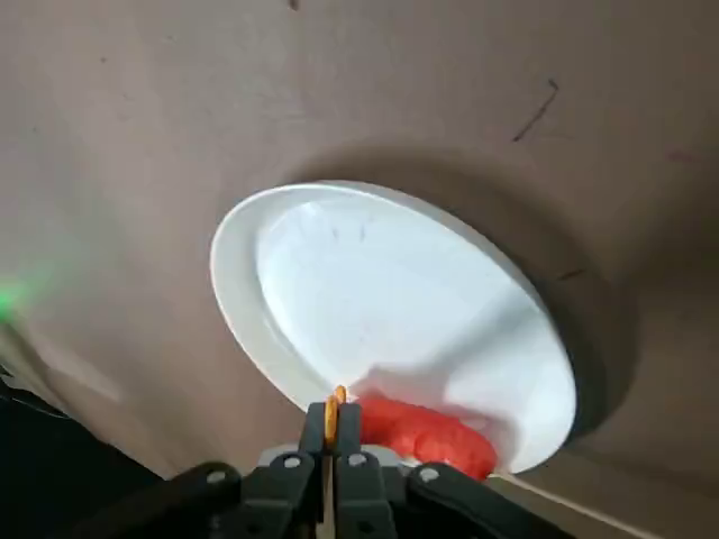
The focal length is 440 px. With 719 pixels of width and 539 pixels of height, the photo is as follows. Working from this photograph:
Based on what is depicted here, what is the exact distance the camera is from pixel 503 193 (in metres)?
0.15

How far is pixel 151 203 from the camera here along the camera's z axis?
257 mm

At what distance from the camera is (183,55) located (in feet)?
0.58

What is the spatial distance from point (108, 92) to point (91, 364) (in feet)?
1.49

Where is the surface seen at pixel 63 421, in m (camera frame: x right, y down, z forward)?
(-0.599, 0.303, 0.869)

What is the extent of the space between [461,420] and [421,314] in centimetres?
7.0

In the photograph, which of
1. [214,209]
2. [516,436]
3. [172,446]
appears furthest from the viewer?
[172,446]

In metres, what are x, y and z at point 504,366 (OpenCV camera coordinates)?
(0.063, 0.042, 0.189)

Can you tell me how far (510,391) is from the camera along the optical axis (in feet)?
0.65

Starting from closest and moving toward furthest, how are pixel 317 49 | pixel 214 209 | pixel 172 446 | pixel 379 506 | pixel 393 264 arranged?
pixel 379 506 → pixel 317 49 → pixel 393 264 → pixel 214 209 → pixel 172 446

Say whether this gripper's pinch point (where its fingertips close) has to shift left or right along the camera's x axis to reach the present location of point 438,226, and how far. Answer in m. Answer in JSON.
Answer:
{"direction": "right", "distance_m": 0.035}

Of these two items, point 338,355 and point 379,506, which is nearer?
point 379,506

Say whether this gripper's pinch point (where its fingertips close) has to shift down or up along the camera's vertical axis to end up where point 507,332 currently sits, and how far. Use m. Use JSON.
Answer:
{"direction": "up", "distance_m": 0.030}

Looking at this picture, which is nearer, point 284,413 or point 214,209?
point 214,209

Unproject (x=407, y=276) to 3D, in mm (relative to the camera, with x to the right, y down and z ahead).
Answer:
(20, 2, 186)

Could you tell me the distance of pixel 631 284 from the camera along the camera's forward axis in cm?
14.6

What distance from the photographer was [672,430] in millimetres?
175

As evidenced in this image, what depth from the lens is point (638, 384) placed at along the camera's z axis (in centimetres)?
16.9

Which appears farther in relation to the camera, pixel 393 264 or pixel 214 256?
pixel 214 256

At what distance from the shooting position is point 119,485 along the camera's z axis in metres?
0.79

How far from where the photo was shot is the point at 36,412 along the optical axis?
0.88 metres

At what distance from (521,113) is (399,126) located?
4.1 centimetres

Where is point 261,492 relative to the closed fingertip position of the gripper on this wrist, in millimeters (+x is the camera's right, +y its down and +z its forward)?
(-13, -6, -61)

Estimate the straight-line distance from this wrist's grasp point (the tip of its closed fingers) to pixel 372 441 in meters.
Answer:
0.09

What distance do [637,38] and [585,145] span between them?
0.03 m

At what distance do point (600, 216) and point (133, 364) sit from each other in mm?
475
